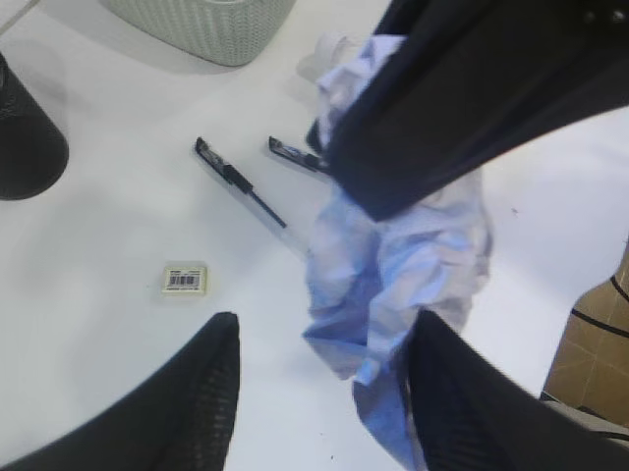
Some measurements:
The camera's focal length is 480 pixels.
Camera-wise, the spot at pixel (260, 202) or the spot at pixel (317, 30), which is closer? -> the spot at pixel (260, 202)
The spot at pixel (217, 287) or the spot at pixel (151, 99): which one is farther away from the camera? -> the spot at pixel (151, 99)
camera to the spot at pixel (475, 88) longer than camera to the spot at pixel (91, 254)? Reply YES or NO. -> NO
